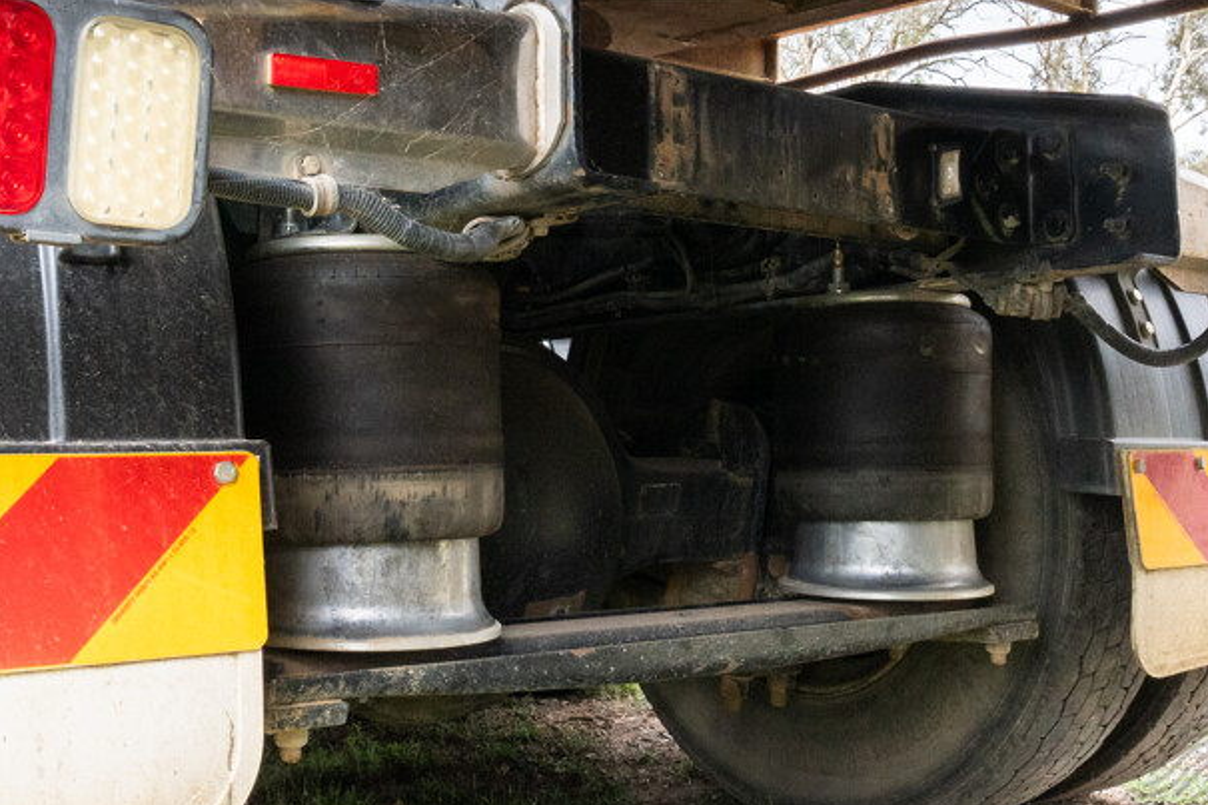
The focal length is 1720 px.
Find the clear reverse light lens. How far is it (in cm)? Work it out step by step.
Location: (134, 122)
Endpoints: (130, 228), (138, 20)
Size in the image = sqrt((138 - 130)^2 + (228 - 20)^2) = 208 px
Physical size: about 12.2 cm
Distance from the camera = focal length * physical size / size in the image = 1720 * 12.2 / 208 = 100.9 cm
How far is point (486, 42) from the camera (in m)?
1.259
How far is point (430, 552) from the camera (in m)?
1.604
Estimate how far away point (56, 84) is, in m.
0.995
